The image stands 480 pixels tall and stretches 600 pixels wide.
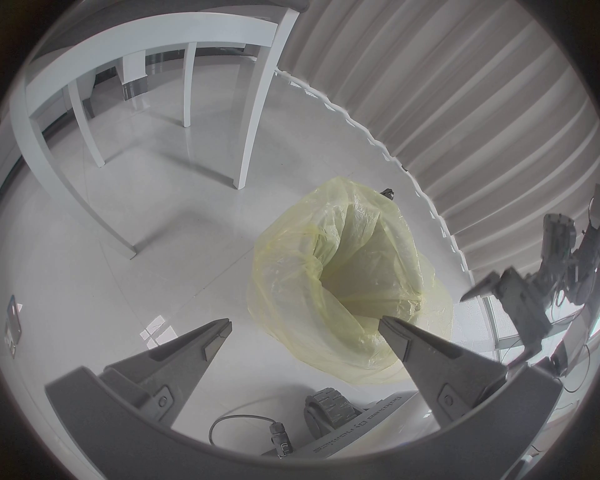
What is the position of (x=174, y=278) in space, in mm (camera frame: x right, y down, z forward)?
(-275, 84, 296)

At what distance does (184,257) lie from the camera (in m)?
0.322

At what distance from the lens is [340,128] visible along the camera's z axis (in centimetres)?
90.7

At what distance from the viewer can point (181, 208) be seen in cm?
35.8

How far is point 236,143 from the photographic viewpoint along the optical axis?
51.4 centimetres

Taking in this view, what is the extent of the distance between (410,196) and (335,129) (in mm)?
654

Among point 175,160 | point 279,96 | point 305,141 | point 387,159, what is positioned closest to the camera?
point 175,160

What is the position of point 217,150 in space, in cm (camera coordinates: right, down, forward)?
(-27.7, -30.4, 46.9)

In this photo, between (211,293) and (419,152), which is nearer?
(211,293)

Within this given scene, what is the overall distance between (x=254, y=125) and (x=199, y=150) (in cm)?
29.1

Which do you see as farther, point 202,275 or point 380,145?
point 380,145

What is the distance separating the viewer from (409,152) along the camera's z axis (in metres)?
0.951

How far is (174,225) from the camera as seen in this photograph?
0.337 metres

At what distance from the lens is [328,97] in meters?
1.025

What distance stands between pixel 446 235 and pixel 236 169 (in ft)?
4.921

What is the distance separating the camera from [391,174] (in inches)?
36.59

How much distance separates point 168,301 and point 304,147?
2.387 feet

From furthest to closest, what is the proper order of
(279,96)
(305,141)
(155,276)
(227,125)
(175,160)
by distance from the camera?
(279,96), (305,141), (227,125), (175,160), (155,276)

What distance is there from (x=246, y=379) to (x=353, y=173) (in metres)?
0.849

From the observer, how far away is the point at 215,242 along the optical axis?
0.365m

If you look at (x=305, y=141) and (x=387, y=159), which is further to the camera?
(x=387, y=159)

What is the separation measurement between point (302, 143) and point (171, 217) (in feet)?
1.949

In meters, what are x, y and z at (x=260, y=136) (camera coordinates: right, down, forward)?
(-0.159, -0.423, 0.577)
